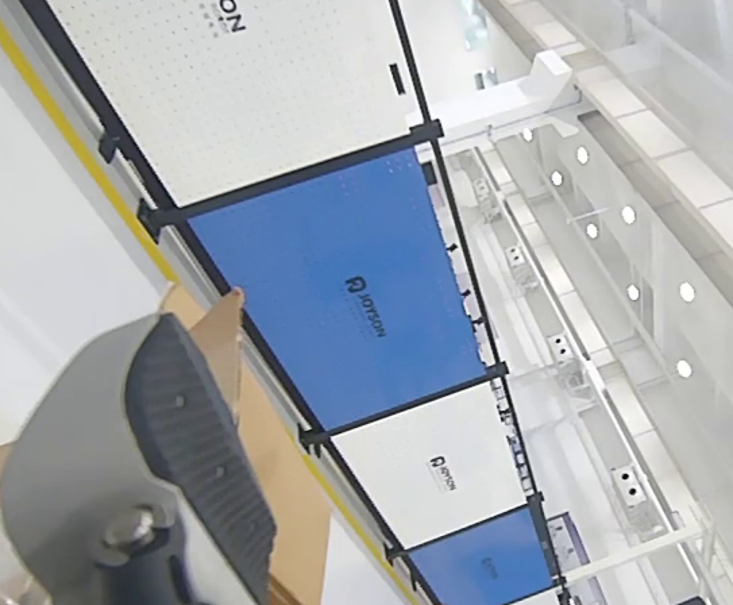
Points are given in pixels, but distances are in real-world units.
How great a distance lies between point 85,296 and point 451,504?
9.422 ft

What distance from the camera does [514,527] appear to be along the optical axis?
4.44 metres

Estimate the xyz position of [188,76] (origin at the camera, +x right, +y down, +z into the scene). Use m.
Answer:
(-0.607, -0.787, 2.436)

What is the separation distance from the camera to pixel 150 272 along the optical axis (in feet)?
8.52

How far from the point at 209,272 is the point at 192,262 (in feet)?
0.26

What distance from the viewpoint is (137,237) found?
2585 mm

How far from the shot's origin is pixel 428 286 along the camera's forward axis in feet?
10.29

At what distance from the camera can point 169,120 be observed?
2.53 meters

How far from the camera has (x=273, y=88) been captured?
8.163 ft

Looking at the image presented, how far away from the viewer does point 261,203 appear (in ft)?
9.13

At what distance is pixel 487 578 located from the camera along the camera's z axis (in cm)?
482.3

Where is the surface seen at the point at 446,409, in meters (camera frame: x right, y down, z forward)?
(0.454, 0.609, 3.651)

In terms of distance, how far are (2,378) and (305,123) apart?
4.655 feet

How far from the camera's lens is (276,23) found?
2347mm

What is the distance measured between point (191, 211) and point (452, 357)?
4.832 ft

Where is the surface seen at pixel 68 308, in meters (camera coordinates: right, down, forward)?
(-0.821, 0.019, 1.994)
